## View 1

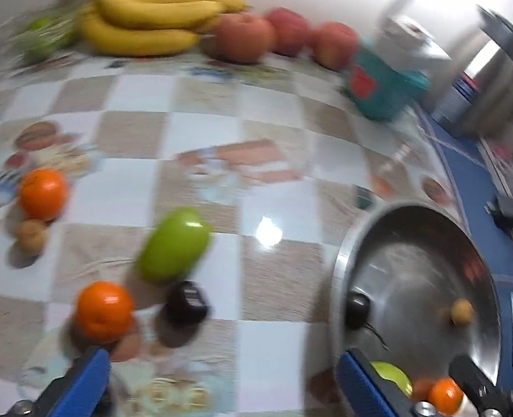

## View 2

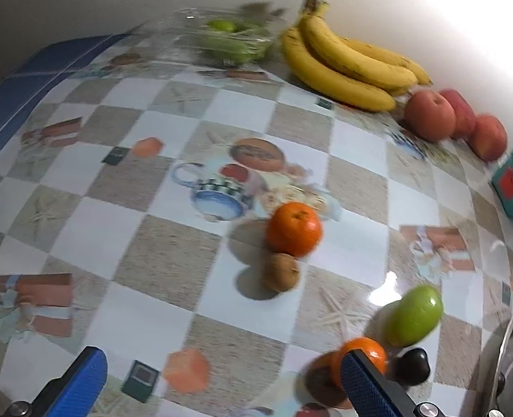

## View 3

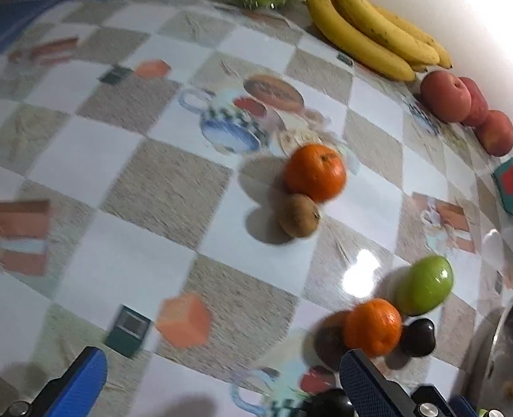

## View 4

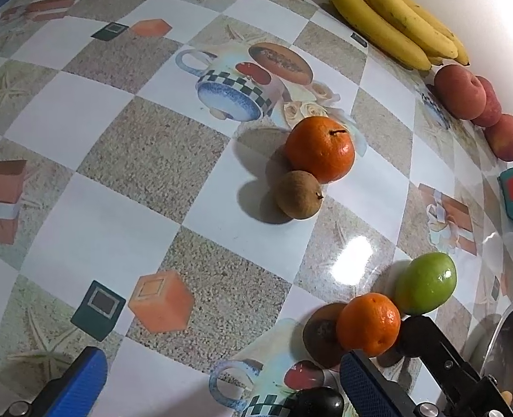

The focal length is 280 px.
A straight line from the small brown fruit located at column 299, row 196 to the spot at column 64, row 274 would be 12.3 cm long.
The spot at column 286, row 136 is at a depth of 17.8 cm.
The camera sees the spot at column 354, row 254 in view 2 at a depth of 21.6 cm.
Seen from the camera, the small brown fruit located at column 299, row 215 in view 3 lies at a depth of 16.0 cm.
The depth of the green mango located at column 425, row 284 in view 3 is 15.8 cm.
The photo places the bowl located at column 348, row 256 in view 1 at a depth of 18.1 cm.
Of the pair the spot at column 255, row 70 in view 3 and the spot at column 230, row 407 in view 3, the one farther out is the spot at column 255, row 70 in view 3.
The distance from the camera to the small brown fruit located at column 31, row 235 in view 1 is 14.3 cm.
